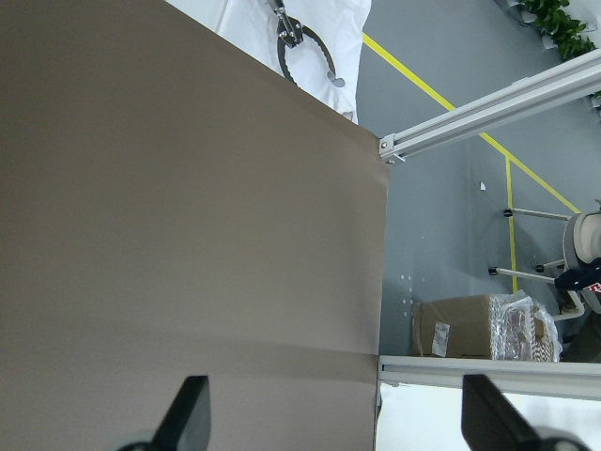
which nearer the surface at 232,69 vs the surface at 165,370 ... The surface at 165,370
the surface at 119,382 camera depth ... 38.0 cm
Euclidean the surface at 185,263–the surface at 303,153 ... 23.2 cm
more distant of the surface at 185,263 / the surface at 115,346 ... The surface at 185,263
the surface at 303,153 distance from lens ... 58.9 cm
depth to the surface at 371,360 ... 59.4 cm
